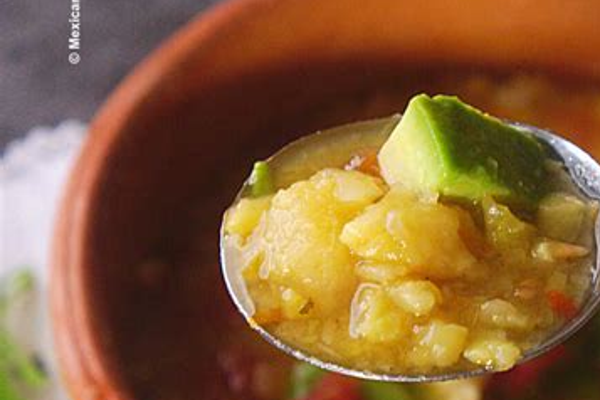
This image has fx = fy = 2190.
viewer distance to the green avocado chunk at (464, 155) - 304 millimeters
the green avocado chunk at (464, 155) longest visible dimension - 23 millimeters
